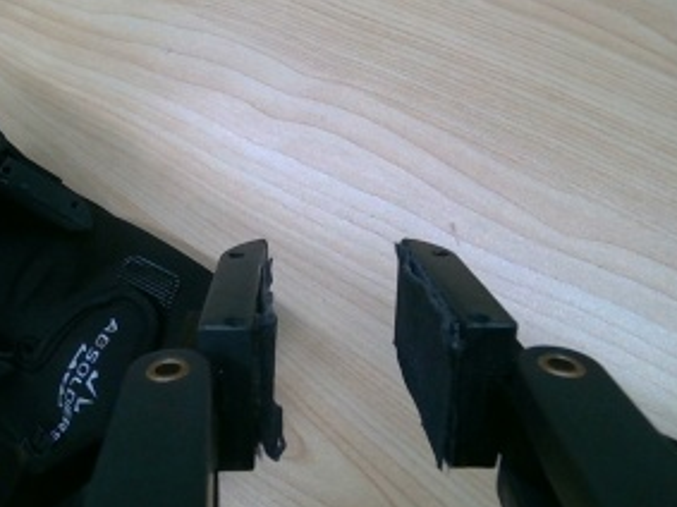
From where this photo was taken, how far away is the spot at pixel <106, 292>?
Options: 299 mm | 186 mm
186 mm
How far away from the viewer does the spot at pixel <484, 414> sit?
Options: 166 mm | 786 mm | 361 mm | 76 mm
76 mm
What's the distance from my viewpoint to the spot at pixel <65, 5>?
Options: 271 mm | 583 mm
271 mm
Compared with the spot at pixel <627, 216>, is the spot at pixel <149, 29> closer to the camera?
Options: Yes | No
No
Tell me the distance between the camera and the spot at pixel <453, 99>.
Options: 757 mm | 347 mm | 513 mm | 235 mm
235 mm
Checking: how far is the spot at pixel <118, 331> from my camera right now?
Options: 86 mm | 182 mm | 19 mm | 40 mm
182 mm
